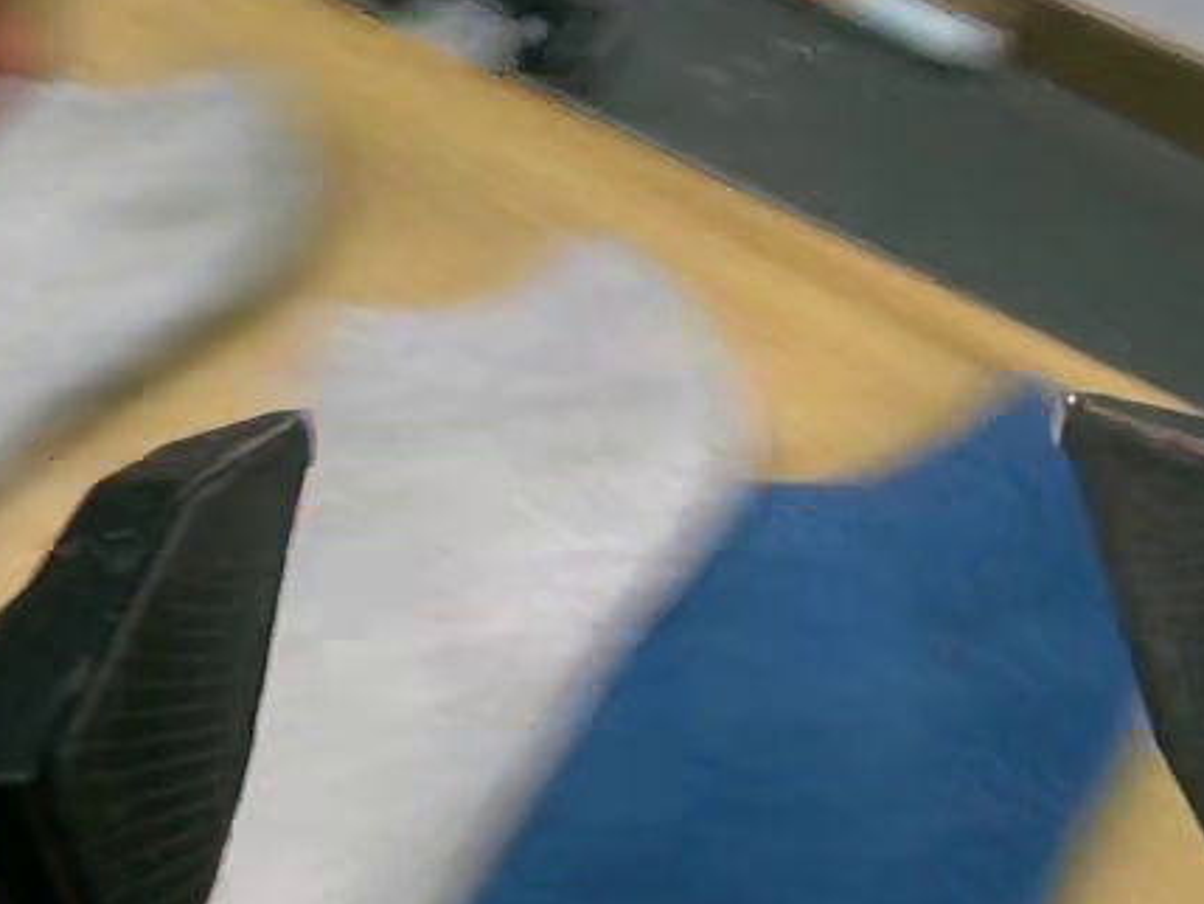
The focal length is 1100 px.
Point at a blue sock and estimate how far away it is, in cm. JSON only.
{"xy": [820, 748], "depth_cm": 17.1}
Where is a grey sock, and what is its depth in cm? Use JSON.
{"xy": [450, 582], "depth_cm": 19.4}
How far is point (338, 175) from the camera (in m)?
0.246
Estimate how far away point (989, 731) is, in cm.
17.0
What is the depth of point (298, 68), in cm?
26.3
